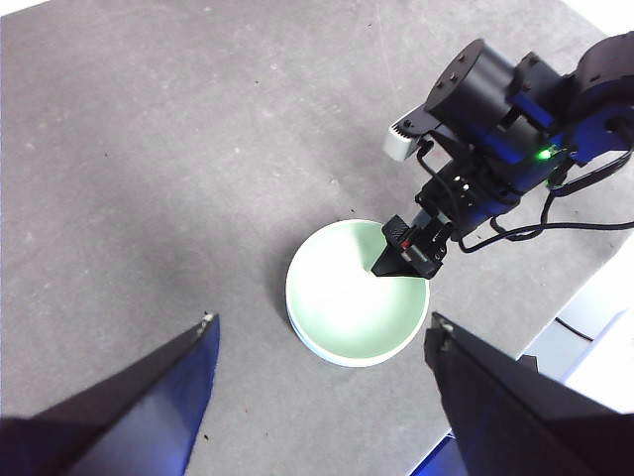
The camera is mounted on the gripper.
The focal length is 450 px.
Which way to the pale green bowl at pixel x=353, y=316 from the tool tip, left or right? Should be right.
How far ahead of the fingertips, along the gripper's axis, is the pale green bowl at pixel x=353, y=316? 311 millimetres.
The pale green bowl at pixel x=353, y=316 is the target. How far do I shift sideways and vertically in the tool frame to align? Shift 31 millimetres right and 178 millimetres down.
